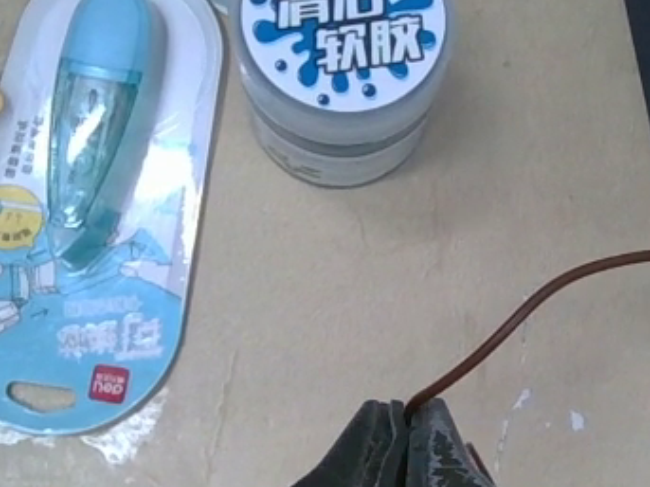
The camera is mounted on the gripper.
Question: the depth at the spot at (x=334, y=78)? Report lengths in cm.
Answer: 23.4

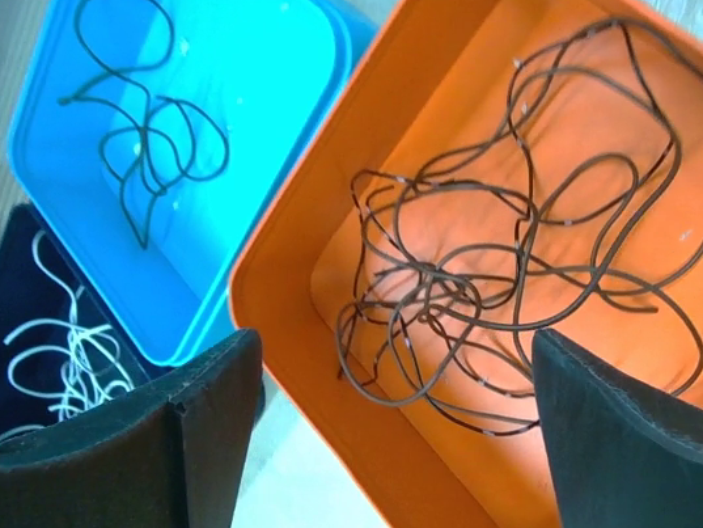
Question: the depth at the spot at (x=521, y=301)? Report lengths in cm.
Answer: 22.9

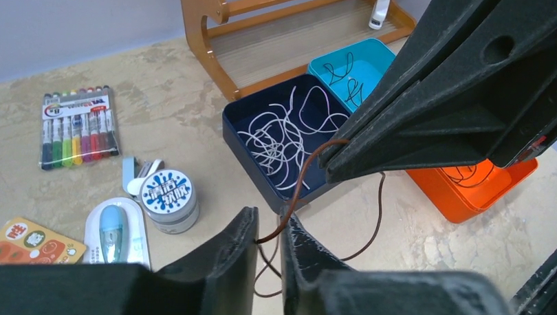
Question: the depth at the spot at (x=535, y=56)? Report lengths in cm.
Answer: 10.5

